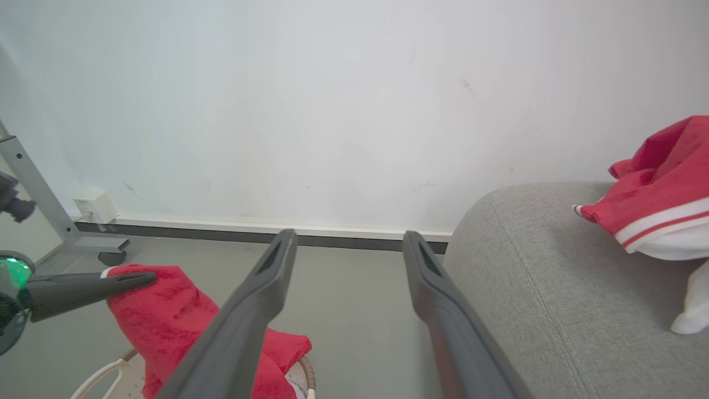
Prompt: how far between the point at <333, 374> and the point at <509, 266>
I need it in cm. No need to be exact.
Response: Best guess: 38 cm.

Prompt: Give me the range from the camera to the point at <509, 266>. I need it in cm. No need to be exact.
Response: Roughly 27 cm from the viewpoint.

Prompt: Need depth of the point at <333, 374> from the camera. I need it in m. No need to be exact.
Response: Roughly 0.49 m.

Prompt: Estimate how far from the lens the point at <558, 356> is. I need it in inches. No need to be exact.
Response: Looks like 8 in.

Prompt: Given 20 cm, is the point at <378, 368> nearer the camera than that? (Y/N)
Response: N.

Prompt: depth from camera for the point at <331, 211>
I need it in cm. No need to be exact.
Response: I'd estimate 71 cm.

